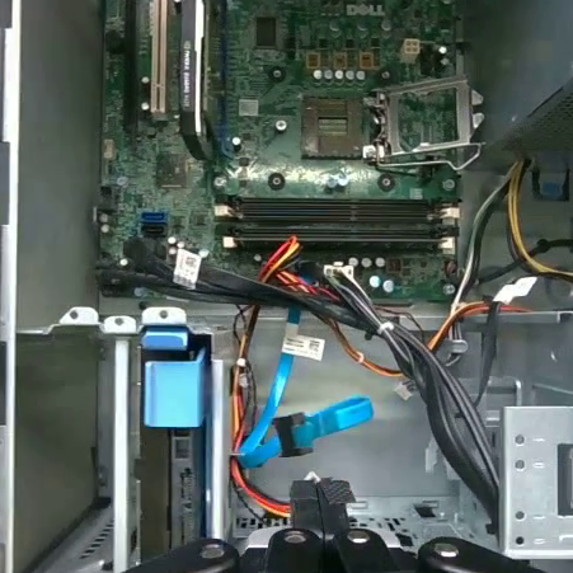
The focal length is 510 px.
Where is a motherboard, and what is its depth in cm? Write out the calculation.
Location: (267, 121)
Edge pixels: (103, 134), (466, 152)
Span in pixels = √((466 − 103)² + (152 − 134)²) = 363 px
Actual span ≈ 24.3 cm
Distance = focal length × actual span / span in pixels = 510 × 24.3 / 363 = 34.1 cm
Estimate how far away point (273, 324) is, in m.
0.35
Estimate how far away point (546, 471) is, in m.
0.20
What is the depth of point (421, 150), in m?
0.33
